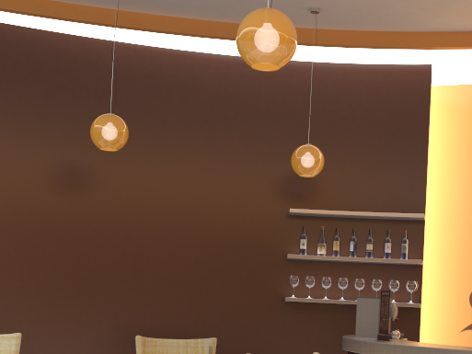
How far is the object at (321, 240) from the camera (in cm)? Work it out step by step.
Edges: (321, 227), (321, 256)
Real size ≈ 28.6 cm
Size in the image = 256 − 227 = 29 px
Focal length ≈ 820 px
Depth = focal length × real size / size in the image = 820 × 28.6 / 29 = 808.7 cm
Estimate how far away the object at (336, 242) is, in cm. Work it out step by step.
Edges: (337, 227), (337, 257)
Real size ≈ 29.5 cm
Size in the image = 257 − 227 = 30 px
Depth = focal length × real size / size in the image = 820 × 29.5 / 30 = 806.3 cm
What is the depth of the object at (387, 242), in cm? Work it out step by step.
Edges: (389, 229), (387, 259)
Real size ≈ 29.4 cm
Size in the image = √((389 − 387)² + (259 − 229)²) = 30 px
Depth = focal length × real size / size in the image = 820 × 29.4 / 30 = 803.6 cm
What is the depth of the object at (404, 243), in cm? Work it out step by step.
Edges: (405, 230), (403, 260)
Real size ≈ 29.5 cm
Size in the image = √((405 − 403)² + (260 − 230)²) = 30 px
Depth = focal length × real size / size in the image = 820 × 29.5 / 30 = 806.3 cm
